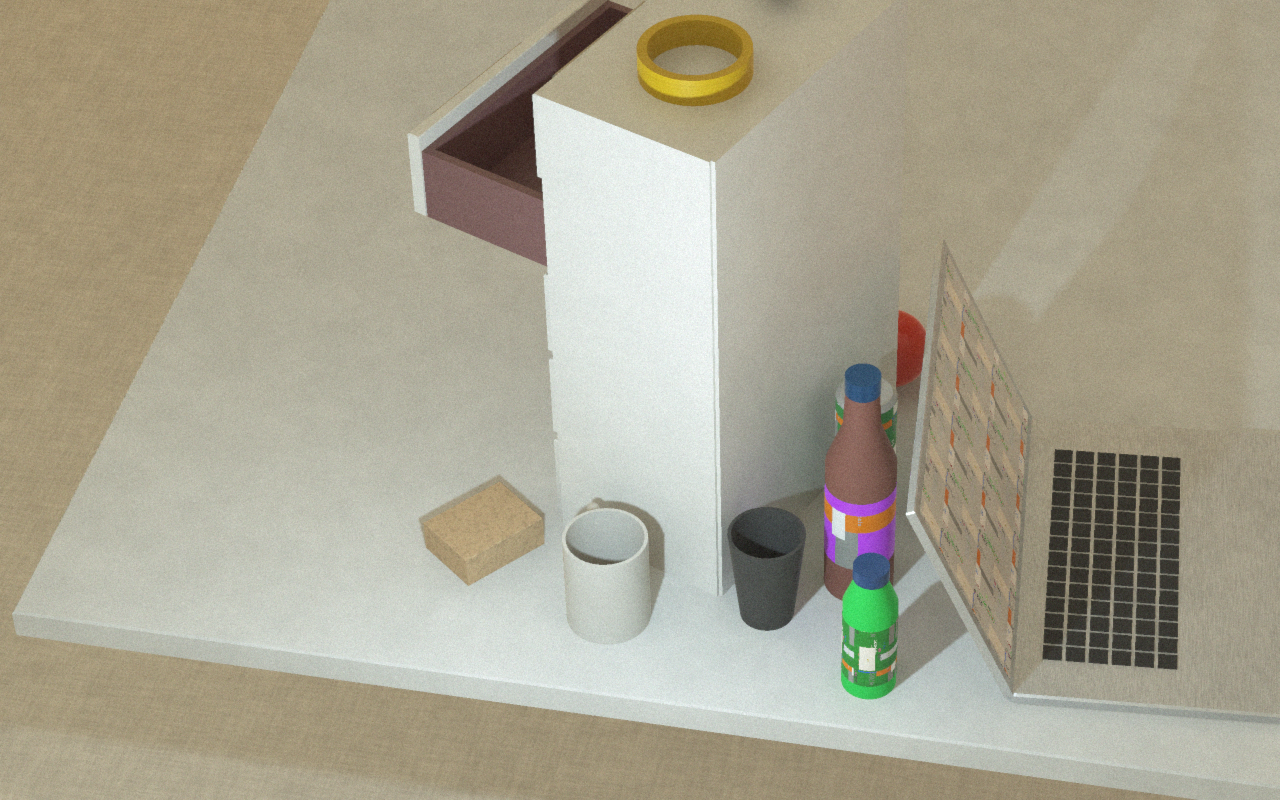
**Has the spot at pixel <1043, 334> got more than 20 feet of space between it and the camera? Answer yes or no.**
No

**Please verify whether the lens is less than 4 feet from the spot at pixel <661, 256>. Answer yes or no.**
No

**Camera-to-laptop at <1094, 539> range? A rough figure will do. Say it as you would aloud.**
Nine feet

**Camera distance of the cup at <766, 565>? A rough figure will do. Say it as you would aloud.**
Nine feet

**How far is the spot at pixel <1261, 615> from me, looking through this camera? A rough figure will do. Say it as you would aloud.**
Nine feet

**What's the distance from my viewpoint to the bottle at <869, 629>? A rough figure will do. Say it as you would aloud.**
Eight feet

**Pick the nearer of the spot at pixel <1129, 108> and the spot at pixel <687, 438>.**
The spot at pixel <687, 438>

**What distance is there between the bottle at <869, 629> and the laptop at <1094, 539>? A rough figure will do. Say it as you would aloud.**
One foot

